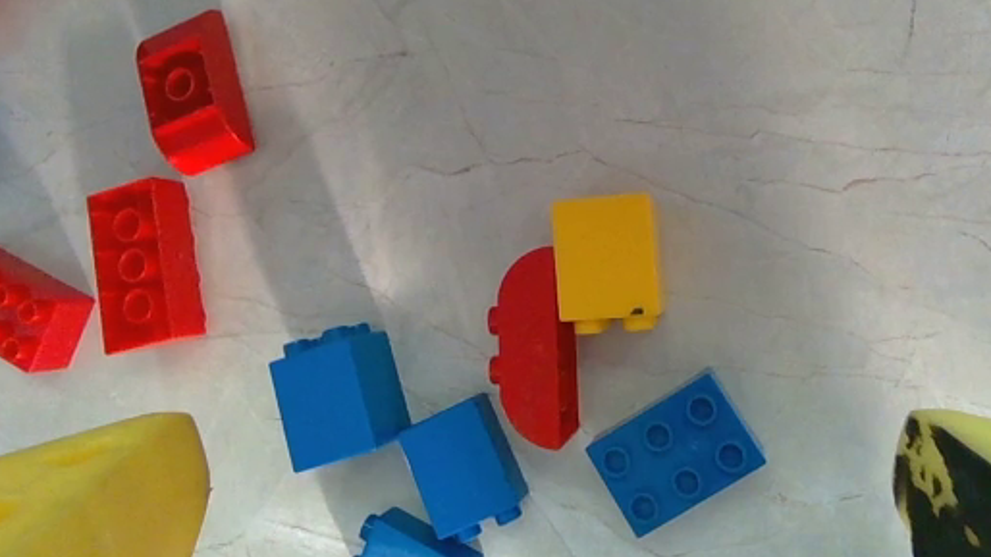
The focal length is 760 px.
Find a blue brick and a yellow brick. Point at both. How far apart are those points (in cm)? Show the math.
Blue brick: pixel (689, 444), depth: about 23.7 cm
Yellow brick: pixel (604, 232), depth: about 24.1 cm
Offset across the image: about 7.2 cm
Depth offset = 24.1 - 23.7 = 0.4 cm
Straight-line distance = sqrt(offset across the image^2 + depth offset^2) = sqrt(7.2^2 + 0.4^2) = 7.2 cm
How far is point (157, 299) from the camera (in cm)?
29.0
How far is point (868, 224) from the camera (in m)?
0.252
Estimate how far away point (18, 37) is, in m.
0.349
